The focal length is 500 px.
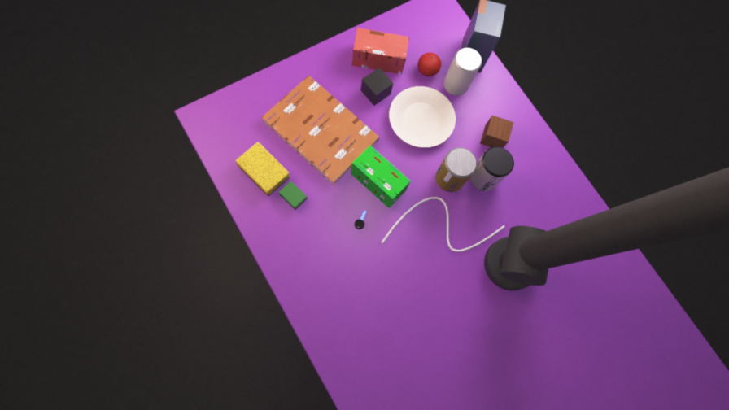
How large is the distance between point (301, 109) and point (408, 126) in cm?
26.9

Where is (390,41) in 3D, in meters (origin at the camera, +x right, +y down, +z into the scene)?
(0.066, -0.406, 1.244)

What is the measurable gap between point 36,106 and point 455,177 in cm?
192.1

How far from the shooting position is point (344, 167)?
3.915ft

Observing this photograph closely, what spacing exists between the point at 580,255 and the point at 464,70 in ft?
1.743

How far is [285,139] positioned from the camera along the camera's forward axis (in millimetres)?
1215

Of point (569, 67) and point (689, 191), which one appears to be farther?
point (569, 67)

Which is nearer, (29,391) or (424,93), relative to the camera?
(424,93)

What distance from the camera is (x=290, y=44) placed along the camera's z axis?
2310 millimetres

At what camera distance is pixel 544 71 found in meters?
2.373

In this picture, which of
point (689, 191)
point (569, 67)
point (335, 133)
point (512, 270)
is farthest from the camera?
point (569, 67)

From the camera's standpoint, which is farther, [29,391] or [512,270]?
[29,391]

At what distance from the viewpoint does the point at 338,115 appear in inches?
48.49

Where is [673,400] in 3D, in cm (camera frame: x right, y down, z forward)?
(68.8, 43.6, 111.8)

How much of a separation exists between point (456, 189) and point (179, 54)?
1.619 metres

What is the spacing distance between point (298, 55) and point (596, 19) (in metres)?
1.854

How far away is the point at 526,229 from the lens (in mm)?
1050

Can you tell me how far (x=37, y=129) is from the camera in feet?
6.898

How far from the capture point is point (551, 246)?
925mm

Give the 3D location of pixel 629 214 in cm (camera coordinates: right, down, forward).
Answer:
(38.6, 1.4, 73.3)

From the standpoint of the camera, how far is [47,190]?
2.033 m

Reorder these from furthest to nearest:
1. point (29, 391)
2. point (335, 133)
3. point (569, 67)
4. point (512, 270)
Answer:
point (569, 67) → point (29, 391) → point (335, 133) → point (512, 270)

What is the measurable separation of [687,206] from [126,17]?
7.824 feet
